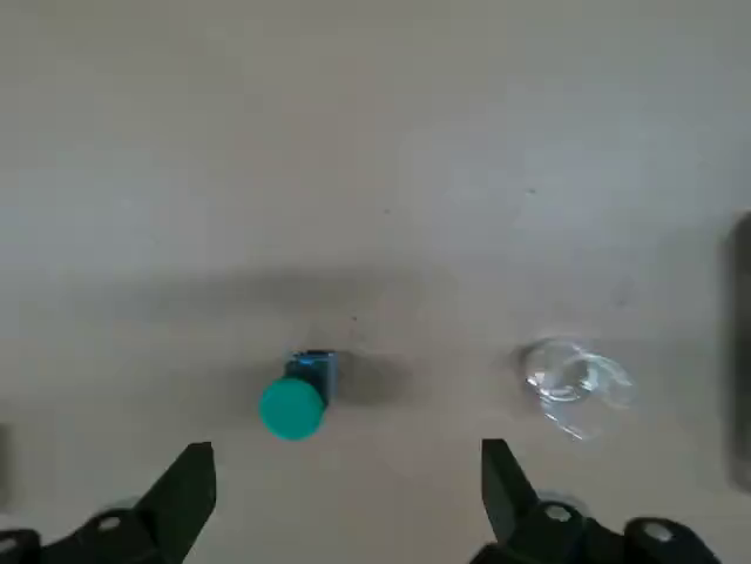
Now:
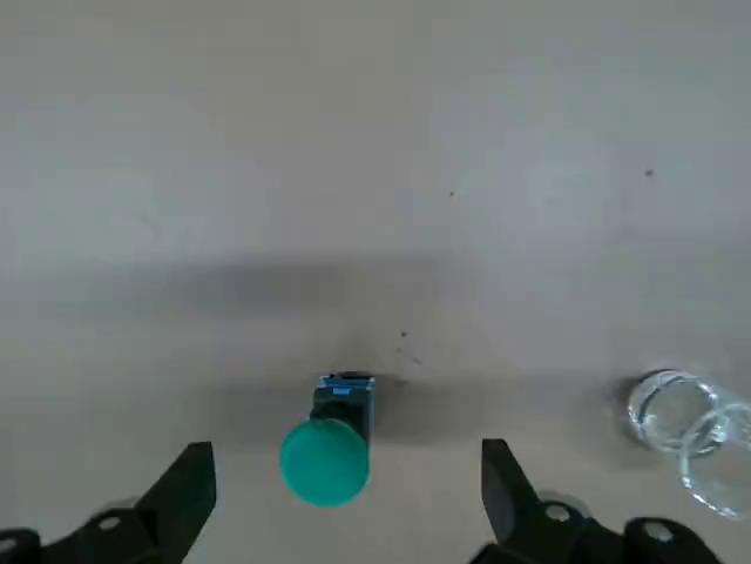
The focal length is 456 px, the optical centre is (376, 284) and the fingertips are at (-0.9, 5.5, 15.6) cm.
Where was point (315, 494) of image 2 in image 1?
[284, 429]
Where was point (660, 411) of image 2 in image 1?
[545, 370]
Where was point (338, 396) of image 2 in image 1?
[303, 365]
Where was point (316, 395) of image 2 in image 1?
[287, 365]
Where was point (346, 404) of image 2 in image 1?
[310, 371]
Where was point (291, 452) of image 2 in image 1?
[267, 401]
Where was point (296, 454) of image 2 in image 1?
[271, 401]
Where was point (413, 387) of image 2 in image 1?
[364, 360]
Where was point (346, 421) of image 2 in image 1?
[309, 382]
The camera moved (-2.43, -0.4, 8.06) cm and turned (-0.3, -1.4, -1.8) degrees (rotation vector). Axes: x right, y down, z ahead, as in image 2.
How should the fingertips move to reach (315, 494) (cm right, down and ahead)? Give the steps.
Same point in image 1: (284, 429)
Lens distortion: small
Without the rotation = (284, 429) rotated by (0.3, 1.4, 1.8) degrees = (291, 423)
Parallax in y = 423 - 494 = -71 px
Pixels from centre = 423 - 284 = 139 px
Depth = (focal length · move down - pixels from centre · move ahead) / parallax = (456 · (-0.4) - 139 · 8.06) / (-71) = (-182.4 - 1120.34) / (-71) = -1302.74 / (-71) = 18.3 cm
Right of the camera = (x - centre x) · depth / focal length = (315 - 376) · 18.3 / 456 = -2.4 cm
Down from the camera = (y - centre y) · depth / focal length = (494 - 284) · 18.3 / 456 = 8.4 cm
From the fingertips = (right, down, depth) - fingertips = (-2.4, 8.4, 18.3) - (-0.9, 5.5, 15.6) = (-1.5, 2.9, 2.7) cm
If I closed now, would that point be between the fingertips? no
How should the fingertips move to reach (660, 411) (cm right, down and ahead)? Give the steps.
Same point in image 1: (545, 370)
Lens distortion: small
Without the rotation = (545, 370) rotated by (0.3, 1.4, 1.8) degrees = (555, 374)
Parallax in x = 555 - 660 = -105 px
Pixels from centre = 555 - 376 = 179 px
Depth = (focal length · move right - pixels from centre · move ahead) / parallax = (456 · (-2.43) - 179 · 8.06) / (-105) = (-1108.08 - 1442.74) / (-105) = -2550.82 / (-105) = 24.3 cm
Right of the camera ≈ 15.3 cm
Down from the camera ≈ 6.9 cm
From the fingertips = (right, down, depth) - fingertips = (15.3, 6.9, 24.3) - (-0.9, 5.5, 15.6) = (16.2, 1.4, 8.7) cm
If I closed now, would that point be between the fingertips? no
